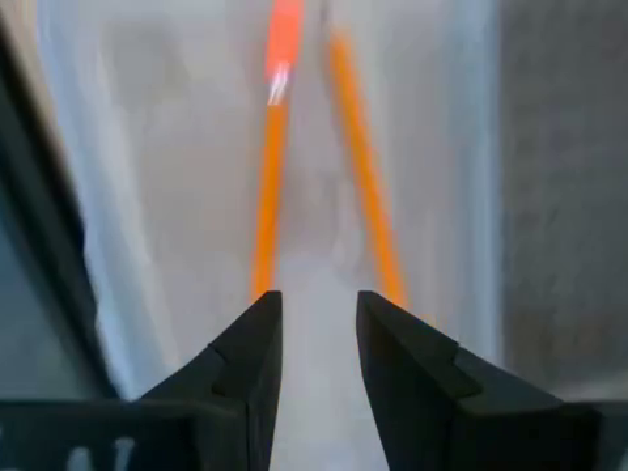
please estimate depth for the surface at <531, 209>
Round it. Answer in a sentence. Seen from the camera, the surface at <531, 209> lies at a depth of 0.21m.
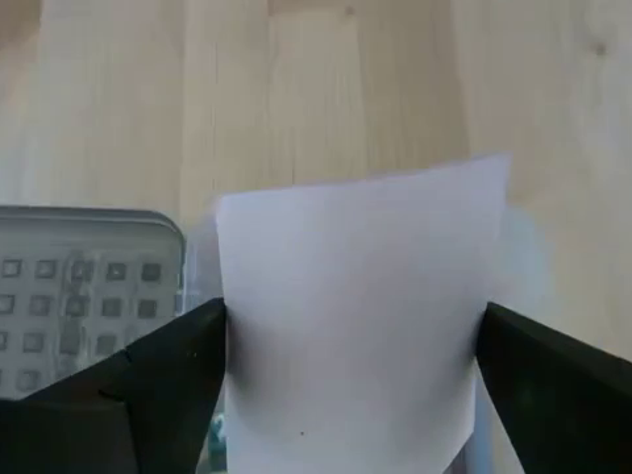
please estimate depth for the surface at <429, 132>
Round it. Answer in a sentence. Seen from the camera, the surface at <429, 132> lies at a depth of 0.21m.
